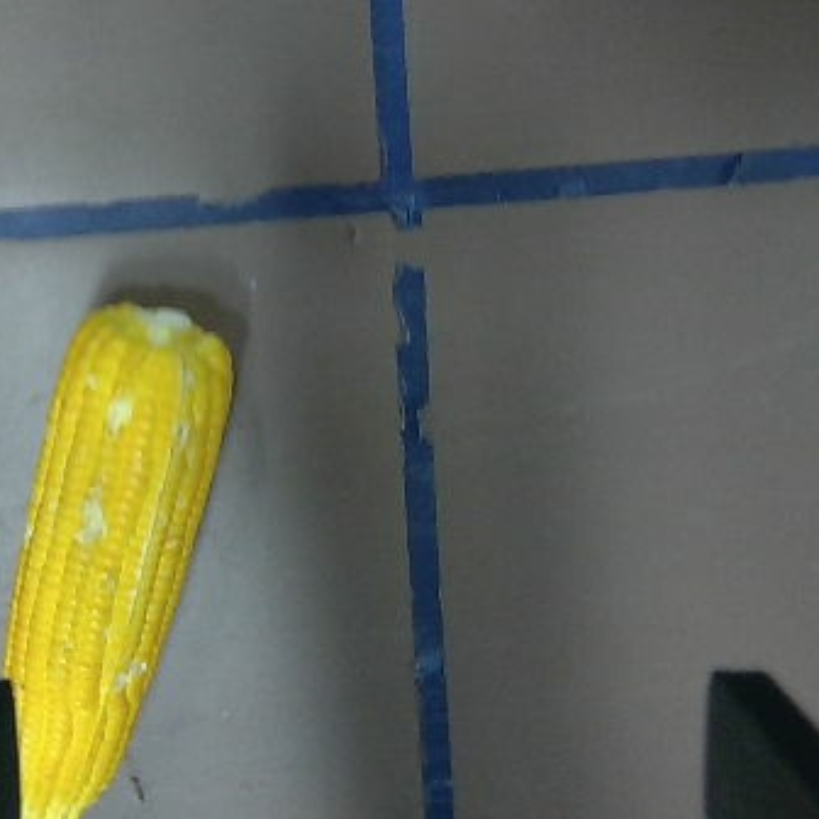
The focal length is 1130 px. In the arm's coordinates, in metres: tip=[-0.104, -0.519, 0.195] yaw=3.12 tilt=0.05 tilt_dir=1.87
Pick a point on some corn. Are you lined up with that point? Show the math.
Corn: pixel (137, 425)
Spot straight below the gripper: (299, 376)
Error right in the picture ≈ -0.047 m
Error up in the picture ≈ -0.002 m
Picture right, in the arm's axes = (cos(yaw), sin(yaw)) = (cos(3.12), sin(3.12)) = (-1.000, 0.022)
Picture up, in the arm's axes = (-sin(yaw), cos(yaw)) = (-0.022, -1.000)
Move = error right · picture right + error up · picture up = -0.047 · (-1.000, 0.022) + (-0.002) · (-0.022, -1.000) = (0.047, 0.001) m
New position = tip + move = (-0.104, -0.519) + (0.047, 0.001) = (-0.057, -0.518) m
Distance to move = √(0.047² + 0.001²) = 0.047 m
Lined up (within 0.02 m)? 0.047 ≥ 0.02, so no
